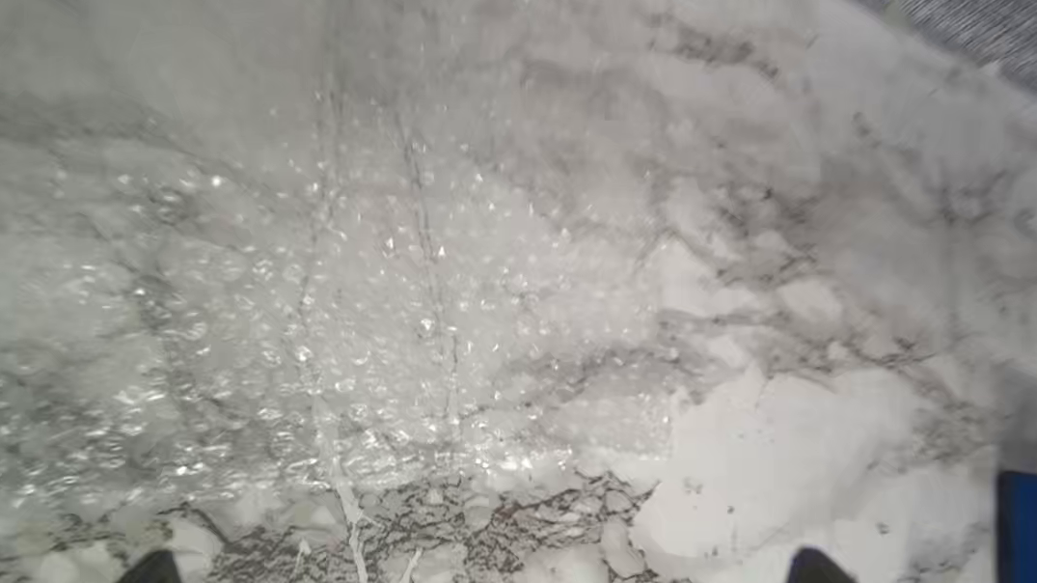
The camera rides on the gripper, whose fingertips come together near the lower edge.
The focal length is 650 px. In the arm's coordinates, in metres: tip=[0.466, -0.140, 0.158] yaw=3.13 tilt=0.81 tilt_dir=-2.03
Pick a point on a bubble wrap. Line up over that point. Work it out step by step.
Bubble wrap: at (327, 277)
Where the gripper would land: (295, 468)
Gap right in the image ~ 0.007 m
Gap up in the image ~ 0.060 m
Image right, in the arm's axes = (cos(yaw), sin(yaw)) = (cos(3.13), sin(3.13)) = (-1.000, 0.012)
Image up, in the arm's axes = (-sin(yaw), cos(yaw)) = (-0.012, -1.000)
Move = gap right * image right + gap up * image up = 0.007 * (-1.000, 0.012) + 0.060 * (-0.012, -1.000) = (-0.008, -0.060) m
New position = tip + move = (0.466, -0.140) + (-0.008, -0.060) = (0.458, -0.200) m
Length of the move = sqrt((-0.008)**2 + (-0.060)**2) = 0.061 m
Already lined up (within 0.02 m)? 0.061 >= 0.02, so no
